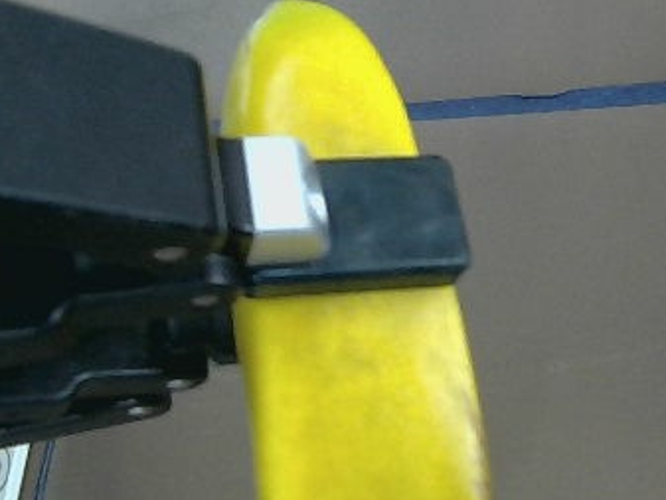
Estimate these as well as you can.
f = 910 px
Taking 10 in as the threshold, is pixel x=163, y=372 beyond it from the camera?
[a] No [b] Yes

a

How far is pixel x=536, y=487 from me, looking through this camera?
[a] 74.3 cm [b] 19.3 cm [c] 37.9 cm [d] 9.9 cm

c

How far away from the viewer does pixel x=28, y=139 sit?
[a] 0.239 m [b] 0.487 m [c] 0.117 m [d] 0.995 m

c

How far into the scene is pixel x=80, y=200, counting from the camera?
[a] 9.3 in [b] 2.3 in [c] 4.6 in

c

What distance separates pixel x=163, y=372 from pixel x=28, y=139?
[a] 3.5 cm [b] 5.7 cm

b

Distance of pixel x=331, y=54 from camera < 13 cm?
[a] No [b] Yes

a

